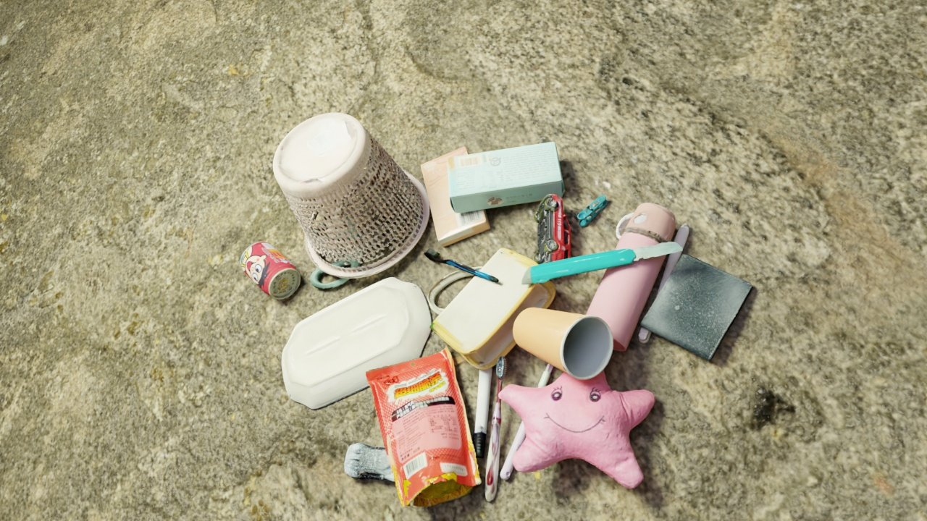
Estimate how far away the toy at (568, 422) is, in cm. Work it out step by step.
Endpoints: (501, 398), (655, 399)
Actual size: about 19.3 cm
Apparent size = sqrt((655 - 501)^2 + (399 - 398)^2) = 154 px
Focal length: about 660 px
Distance from the camera = focal length * actual size / apparent size = 660 * 19.3 / 154 = 82.7 cm
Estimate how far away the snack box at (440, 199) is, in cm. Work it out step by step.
Endpoints: (441, 155), (466, 238)
Actual size: about 14.0 cm
Apparent size = sqrt((466 - 441)^2 + (238 - 155)^2) = 87 px
Distance from the camera = focal length * actual size / apparent size = 660 * 14.0 / 87 = 106.2 cm
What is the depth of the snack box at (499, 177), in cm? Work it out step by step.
Endpoints: (448, 186), (560, 169)
Actual size: about 17.4 cm
Apparent size = sqrt((560 - 448)^2 + (186 - 169)^2) = 113 px
Distance from the camera = focal length * actual size / apparent size = 660 * 17.4 / 113 = 101.6 cm
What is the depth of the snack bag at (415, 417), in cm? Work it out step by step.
Endpoints: (408, 361), (444, 502)
Actual size: about 19.9 cm
Apparent size = sqrt((444 - 408)^2 + (502 - 361)^2) = 146 px
Distance from the camera = focal length * actual size / apparent size = 660 * 19.9 / 146 = 90.0 cm
